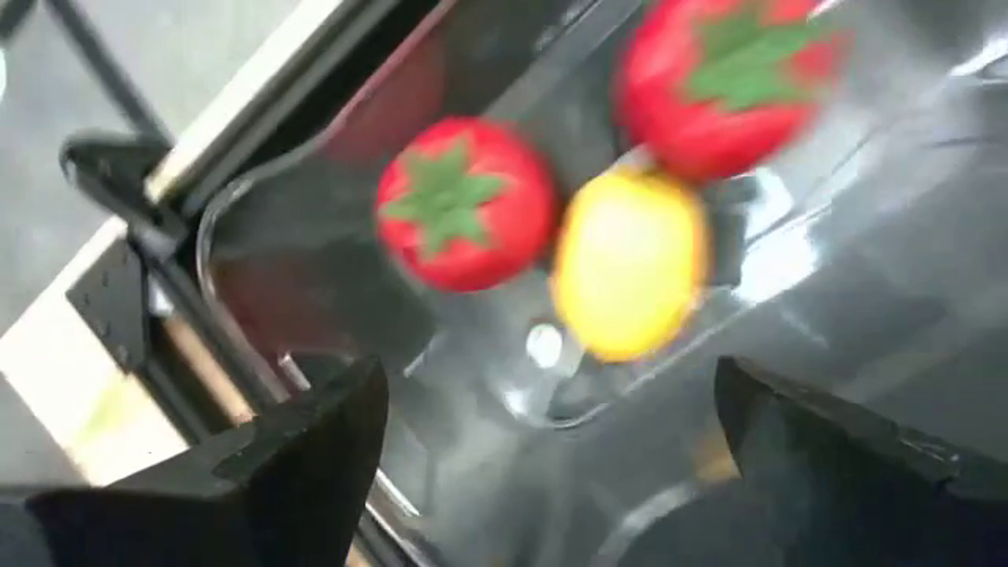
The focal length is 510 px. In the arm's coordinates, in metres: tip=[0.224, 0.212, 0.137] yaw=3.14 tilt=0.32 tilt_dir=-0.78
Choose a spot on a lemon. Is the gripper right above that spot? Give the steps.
Lemon: pixel (632, 263)
Going straight down, the gripper lands at: (587, 311)
Offset right in the image ≈ 0.015 m
Offset up in the image ≈ 0.018 m
Image right, in the arm's axes = (cos(yaw), sin(yaw)) = (cos(3.14), sin(3.14)) = (-1.000, 0.002)
Image up, in the arm's axes = (-sin(yaw), cos(yaw)) = (-0.002, -1.000)
Move = offset right × image right + offset up × image up = 0.015 × (-1.000, 0.002) + 0.018 × (-0.002, -1.000) = (-0.015, -0.018) m
New position = tip + move = (0.224, 0.212) + (-0.015, -0.018) = (0.209, 0.194) m
Distance to move = √((-0.015)² + (-0.018)²) = 0.023 m
Lined up (within 0.02 m)? 0.023 ≥ 0.02, so no
